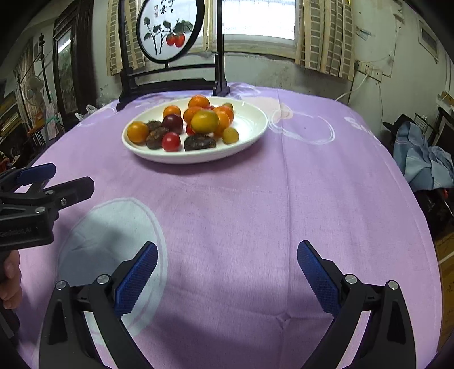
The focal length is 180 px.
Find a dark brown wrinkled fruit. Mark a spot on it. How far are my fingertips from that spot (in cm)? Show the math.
Where the fingertips would meet: at (229, 241), depth ≈ 12.9 cm
Dark brown wrinkled fruit: at (197, 141), depth ≈ 22.3 cm
Forward = object depth - fingertip depth = 22.3 - 12.9 = 9.4 cm
Right of the fingertips ≈ -4.1 cm
Down from the fingertips ≈ -10.5 cm
Distance = sqrt(forward^2 + right^2 + down^2) = sqrt(9.4^2 + (-4.1)^2 + (-10.5)^2) = 14.7 cm
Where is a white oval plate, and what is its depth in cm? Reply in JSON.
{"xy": [249, 119], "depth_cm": 31.5}
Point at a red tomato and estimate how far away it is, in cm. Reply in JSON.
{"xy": [170, 141], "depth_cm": 23.0}
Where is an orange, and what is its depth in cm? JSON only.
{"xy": [197, 100], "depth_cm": 32.1}
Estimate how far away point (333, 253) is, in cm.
14.2
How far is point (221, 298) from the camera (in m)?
0.123
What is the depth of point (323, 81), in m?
0.780
